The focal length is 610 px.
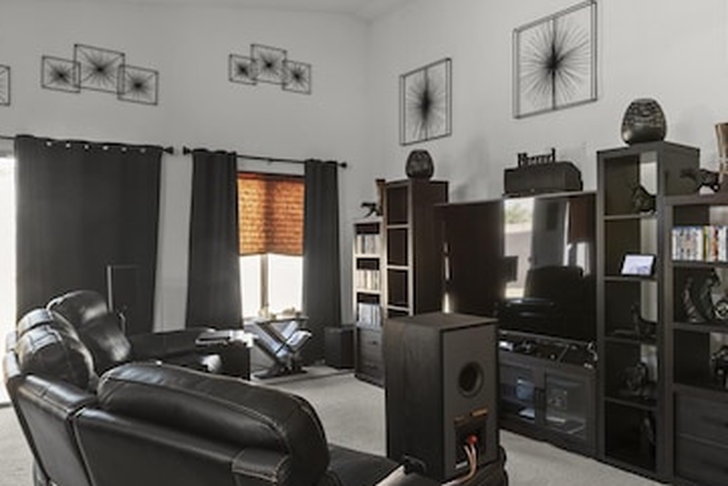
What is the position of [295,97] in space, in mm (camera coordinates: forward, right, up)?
(6607, -664, 1509)

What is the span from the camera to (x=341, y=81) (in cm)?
680

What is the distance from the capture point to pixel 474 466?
1546 millimetres

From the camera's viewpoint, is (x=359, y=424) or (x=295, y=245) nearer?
(x=359, y=424)

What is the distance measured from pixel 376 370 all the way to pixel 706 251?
11.4 ft

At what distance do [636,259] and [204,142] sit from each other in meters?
4.33

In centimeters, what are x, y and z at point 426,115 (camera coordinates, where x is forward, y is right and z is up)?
(594, 63, 123)

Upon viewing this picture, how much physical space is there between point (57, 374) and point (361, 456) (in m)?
1.07

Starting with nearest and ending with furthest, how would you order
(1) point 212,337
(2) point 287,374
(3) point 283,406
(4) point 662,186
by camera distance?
(3) point 283,406 → (4) point 662,186 → (1) point 212,337 → (2) point 287,374

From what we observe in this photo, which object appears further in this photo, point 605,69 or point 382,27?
point 382,27

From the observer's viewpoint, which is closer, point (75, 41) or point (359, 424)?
point (359, 424)

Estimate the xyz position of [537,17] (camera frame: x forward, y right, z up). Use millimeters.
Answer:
(4665, 1374, 1778)

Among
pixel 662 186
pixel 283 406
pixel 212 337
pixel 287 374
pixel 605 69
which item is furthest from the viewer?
pixel 287 374

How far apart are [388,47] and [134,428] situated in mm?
5671

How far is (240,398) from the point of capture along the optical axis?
57.8 inches

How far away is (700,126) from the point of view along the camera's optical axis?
11.3ft

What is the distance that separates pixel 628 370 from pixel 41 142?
4.84m

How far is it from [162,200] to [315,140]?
1636 millimetres

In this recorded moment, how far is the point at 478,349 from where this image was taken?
1.55 m

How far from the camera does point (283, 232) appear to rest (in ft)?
21.5

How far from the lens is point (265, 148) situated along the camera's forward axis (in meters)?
6.46

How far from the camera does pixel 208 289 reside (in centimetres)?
597

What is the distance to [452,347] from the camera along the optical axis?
58.3 inches
